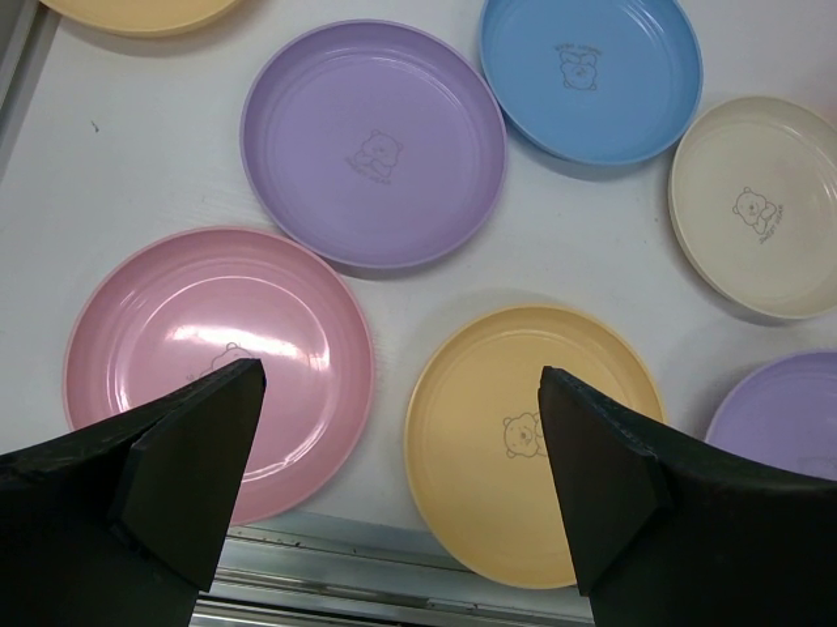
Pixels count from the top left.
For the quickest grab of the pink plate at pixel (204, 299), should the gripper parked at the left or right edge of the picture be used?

left

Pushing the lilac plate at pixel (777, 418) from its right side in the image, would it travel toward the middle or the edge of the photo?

the middle

